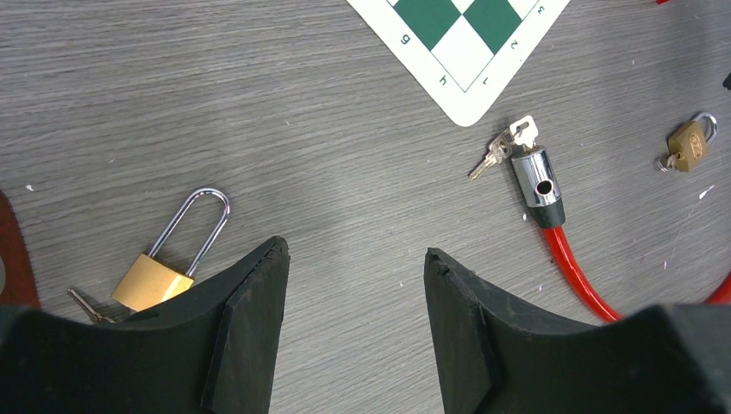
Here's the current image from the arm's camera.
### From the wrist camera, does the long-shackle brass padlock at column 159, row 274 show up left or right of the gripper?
left

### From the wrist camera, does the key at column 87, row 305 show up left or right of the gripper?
left

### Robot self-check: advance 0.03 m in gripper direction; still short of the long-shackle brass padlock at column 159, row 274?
no

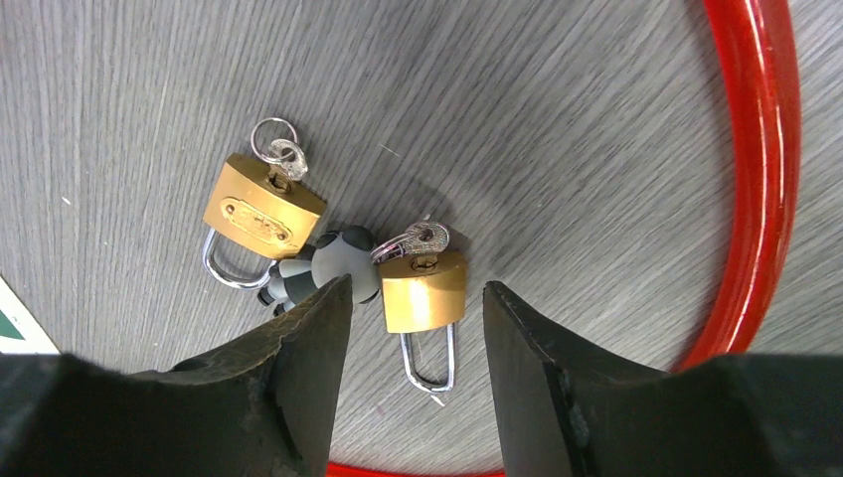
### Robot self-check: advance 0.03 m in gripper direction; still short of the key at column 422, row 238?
no

